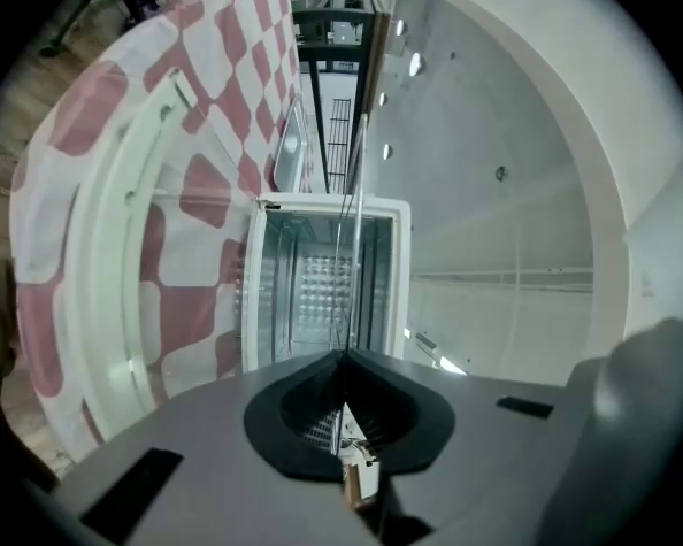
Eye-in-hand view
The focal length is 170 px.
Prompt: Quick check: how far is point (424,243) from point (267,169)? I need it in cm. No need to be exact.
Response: ~524 centimeters

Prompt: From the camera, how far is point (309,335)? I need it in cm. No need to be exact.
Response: ~49 centimeters

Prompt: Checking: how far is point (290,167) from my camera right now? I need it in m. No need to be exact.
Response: ~0.47 meters

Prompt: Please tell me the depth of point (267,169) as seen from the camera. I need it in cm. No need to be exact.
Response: ~32 centimeters

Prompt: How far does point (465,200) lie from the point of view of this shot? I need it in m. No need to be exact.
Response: ~3.06 meters

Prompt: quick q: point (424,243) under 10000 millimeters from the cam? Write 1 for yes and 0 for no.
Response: 1

